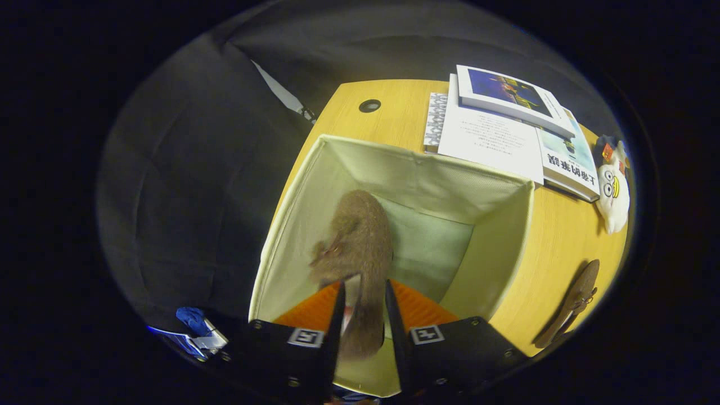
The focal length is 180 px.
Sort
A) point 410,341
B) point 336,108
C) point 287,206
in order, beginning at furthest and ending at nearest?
point 336,108, point 287,206, point 410,341

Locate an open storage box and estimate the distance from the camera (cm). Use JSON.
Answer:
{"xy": [416, 169], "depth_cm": 15.9}

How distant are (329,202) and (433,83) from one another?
1.653 feet

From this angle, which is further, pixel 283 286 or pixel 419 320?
pixel 283 286

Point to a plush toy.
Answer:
(613, 191)

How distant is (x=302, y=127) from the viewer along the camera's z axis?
2.531 ft

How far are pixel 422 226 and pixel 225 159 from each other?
65.4 cm

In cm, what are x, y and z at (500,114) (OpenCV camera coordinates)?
(22.9, -18.6, 20.9)

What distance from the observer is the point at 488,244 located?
0.162m

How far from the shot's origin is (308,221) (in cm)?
18.8

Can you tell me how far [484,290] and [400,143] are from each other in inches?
12.83

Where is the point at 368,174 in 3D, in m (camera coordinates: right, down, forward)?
(0.002, -0.049, 0.221)

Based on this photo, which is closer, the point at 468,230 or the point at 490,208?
the point at 490,208

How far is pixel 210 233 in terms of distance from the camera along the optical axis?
18.51 inches

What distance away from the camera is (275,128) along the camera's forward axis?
62.3 cm

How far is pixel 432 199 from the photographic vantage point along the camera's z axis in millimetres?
218

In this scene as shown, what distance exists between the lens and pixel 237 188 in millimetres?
549

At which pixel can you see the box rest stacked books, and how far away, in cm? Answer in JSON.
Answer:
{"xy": [506, 124], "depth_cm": 20.3}

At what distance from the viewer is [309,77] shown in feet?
1.630

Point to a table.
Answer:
(562, 236)

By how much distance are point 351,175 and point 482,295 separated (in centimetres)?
21.3
